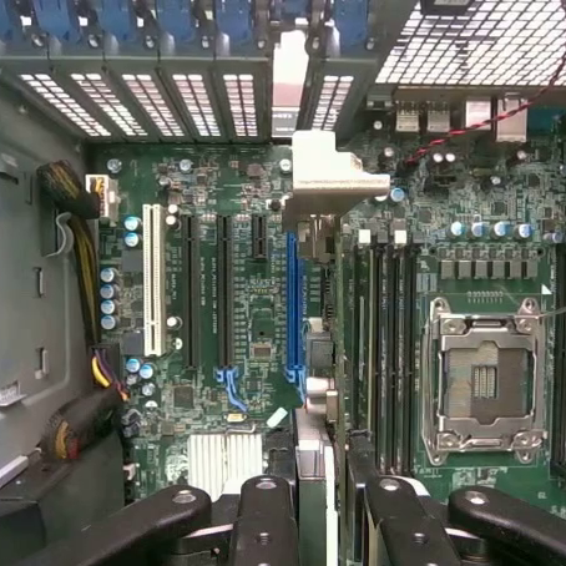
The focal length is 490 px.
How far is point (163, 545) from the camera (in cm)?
9.5
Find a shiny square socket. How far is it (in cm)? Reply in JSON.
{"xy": [484, 375], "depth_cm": 29.7}
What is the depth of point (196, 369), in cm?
29.2
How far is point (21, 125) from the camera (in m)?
0.215
